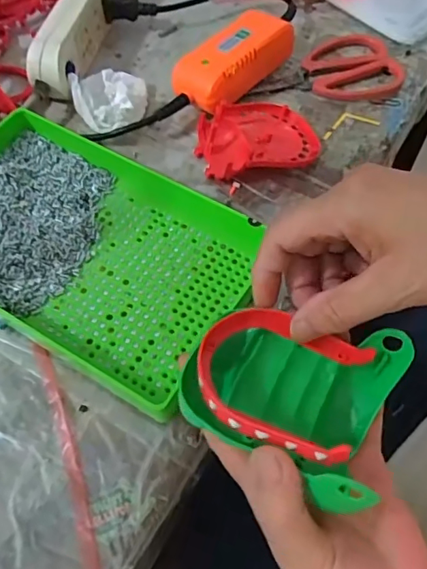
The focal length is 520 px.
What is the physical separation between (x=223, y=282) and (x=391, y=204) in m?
0.164

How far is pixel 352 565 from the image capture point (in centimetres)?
23.2

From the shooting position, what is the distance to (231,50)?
0.449 metres

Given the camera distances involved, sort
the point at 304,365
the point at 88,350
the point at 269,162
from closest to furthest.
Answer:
the point at 304,365, the point at 88,350, the point at 269,162

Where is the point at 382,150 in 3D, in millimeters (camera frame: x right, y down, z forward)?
(145, -115, 443)

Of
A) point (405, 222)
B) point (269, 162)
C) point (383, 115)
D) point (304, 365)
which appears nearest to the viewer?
point (405, 222)

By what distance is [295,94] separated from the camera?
0.472 meters

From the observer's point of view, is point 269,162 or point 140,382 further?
point 269,162

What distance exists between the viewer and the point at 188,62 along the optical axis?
1.437 ft

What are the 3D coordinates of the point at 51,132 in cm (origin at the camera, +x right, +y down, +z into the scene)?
(-12.9, -12.1, 41.4)

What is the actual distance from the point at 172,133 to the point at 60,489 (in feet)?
0.968

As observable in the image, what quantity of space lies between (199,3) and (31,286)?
34.0cm

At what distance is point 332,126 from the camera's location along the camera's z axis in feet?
1.494

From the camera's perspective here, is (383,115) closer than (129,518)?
No

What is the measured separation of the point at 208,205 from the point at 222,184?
0.057 metres

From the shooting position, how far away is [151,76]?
0.495m

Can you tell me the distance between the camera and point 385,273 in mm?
227

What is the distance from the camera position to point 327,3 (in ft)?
1.760

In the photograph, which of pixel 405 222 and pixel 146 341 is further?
pixel 146 341

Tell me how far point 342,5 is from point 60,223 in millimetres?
376

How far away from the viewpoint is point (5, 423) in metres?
0.330

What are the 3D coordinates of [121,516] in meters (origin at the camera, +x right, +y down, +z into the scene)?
(-0.054, 0.136, 0.309)

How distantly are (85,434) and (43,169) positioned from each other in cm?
20.9
